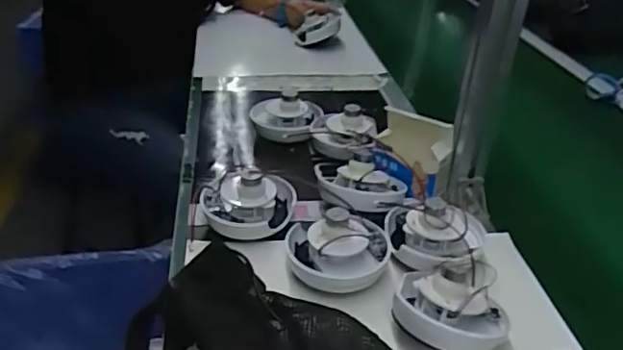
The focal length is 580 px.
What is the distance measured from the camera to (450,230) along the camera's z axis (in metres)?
0.586

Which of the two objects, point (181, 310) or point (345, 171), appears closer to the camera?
point (181, 310)

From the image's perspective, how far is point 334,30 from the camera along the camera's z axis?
0.990 m

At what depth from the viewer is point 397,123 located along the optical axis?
2.267 ft

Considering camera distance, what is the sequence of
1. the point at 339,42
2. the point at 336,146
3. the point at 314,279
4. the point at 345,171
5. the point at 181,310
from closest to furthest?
the point at 181,310
the point at 314,279
the point at 345,171
the point at 336,146
the point at 339,42

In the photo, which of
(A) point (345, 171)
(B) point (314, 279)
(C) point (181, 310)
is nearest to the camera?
(C) point (181, 310)

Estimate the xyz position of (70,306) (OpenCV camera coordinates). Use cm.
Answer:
(-33.3, 18.2, 80.1)

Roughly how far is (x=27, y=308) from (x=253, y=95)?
446 millimetres

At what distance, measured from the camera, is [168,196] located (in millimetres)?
1223

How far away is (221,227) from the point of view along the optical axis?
61.2 centimetres

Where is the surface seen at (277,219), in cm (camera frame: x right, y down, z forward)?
(-3.9, 5.1, 65.9)

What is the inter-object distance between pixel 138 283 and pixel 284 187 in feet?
0.991

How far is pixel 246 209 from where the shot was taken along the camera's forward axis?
622 millimetres

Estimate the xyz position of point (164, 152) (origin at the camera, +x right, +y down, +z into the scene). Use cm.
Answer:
(-28.7, -4.4, 113.2)

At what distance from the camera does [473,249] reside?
59.7cm

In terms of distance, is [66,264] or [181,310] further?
[66,264]

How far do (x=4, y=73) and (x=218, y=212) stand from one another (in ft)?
2.715

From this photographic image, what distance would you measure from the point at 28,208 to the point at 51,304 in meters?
0.735

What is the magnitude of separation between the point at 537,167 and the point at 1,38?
1.033 metres

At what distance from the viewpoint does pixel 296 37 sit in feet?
3.440

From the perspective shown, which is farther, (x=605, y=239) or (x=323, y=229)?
(x=605, y=239)

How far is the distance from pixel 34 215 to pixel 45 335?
70.0cm

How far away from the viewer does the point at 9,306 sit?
2.567ft
